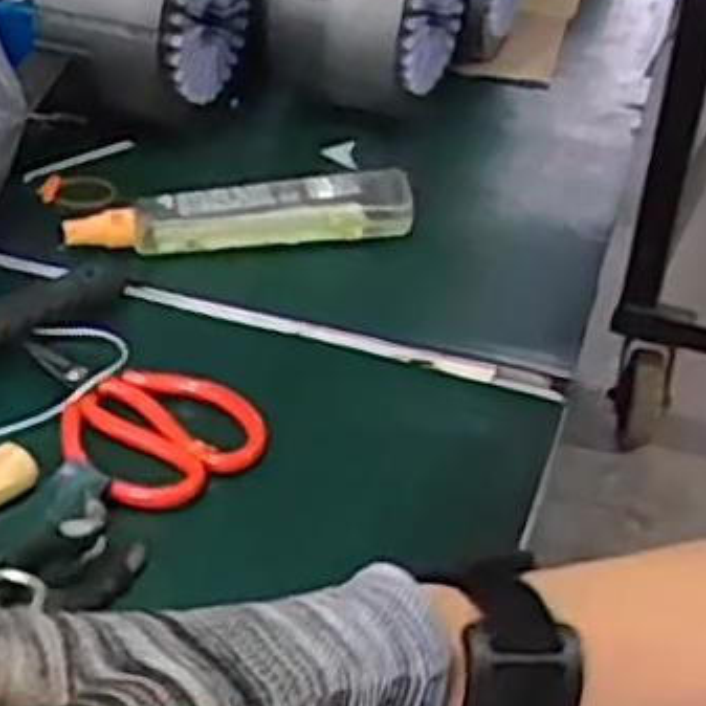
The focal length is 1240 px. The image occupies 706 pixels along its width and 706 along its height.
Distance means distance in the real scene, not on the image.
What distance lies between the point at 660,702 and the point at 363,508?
0.246m

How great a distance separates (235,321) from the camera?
702 mm

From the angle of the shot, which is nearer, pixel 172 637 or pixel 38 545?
pixel 172 637

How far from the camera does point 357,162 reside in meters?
0.876

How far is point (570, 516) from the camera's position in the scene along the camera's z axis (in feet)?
5.534

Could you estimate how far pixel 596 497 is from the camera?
1712 millimetres

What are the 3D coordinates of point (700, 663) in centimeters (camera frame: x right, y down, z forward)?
(9.6, 8.7, 35.5)

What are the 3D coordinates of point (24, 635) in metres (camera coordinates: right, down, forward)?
(-0.076, 0.066, 0.280)

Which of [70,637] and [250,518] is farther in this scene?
[250,518]

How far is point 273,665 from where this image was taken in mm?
290

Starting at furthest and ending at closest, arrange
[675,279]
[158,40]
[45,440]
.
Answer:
[675,279], [158,40], [45,440]

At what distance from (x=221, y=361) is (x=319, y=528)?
0.395ft

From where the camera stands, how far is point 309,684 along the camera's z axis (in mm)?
292

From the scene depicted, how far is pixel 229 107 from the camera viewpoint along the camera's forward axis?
0.921 meters

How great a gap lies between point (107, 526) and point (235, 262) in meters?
0.240

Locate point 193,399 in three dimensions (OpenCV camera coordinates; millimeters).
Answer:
(-82, 24, 631)

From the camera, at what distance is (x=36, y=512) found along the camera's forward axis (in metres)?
0.546

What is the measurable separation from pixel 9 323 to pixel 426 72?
427 millimetres

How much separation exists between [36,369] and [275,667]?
381mm

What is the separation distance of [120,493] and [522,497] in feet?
0.632

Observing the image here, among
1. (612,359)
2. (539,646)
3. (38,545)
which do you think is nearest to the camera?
(539,646)

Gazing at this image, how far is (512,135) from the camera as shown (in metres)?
0.963

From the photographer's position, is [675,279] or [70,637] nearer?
[70,637]
